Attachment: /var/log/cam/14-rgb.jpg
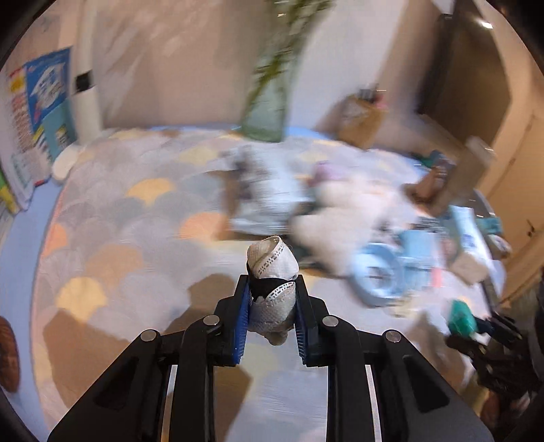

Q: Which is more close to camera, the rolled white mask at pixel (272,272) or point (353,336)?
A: Point (353,336)
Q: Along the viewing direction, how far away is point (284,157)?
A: Approximately 0.320 m
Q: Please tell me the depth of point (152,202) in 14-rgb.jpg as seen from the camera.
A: Approximately 0.203 m
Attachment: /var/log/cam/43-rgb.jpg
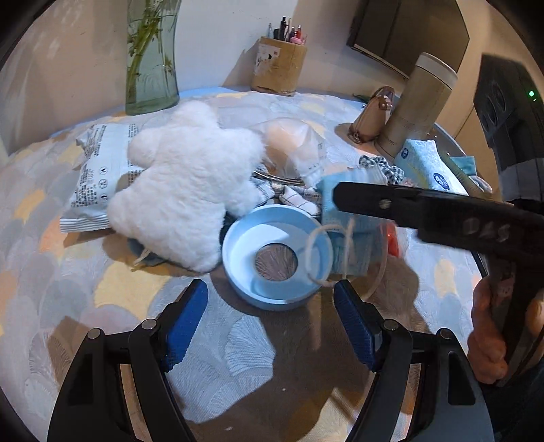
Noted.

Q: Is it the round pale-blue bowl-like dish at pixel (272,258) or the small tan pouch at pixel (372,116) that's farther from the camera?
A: The small tan pouch
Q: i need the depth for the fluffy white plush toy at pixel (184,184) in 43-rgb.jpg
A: Approximately 0.097 m
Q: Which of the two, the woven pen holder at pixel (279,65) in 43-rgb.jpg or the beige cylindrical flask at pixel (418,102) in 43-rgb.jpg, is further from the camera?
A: The woven pen holder
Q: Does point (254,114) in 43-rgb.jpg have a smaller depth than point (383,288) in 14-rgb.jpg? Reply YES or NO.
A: NO
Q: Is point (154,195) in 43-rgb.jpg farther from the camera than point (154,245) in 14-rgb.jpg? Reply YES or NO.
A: NO
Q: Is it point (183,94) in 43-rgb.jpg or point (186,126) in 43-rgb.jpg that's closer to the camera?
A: Point (186,126) in 43-rgb.jpg
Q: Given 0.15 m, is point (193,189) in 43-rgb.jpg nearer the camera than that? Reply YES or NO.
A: YES
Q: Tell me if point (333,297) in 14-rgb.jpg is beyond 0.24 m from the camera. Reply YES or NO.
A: NO
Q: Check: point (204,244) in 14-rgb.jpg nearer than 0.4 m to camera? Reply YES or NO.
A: YES
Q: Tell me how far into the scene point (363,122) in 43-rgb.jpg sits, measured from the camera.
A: Approximately 0.277 m
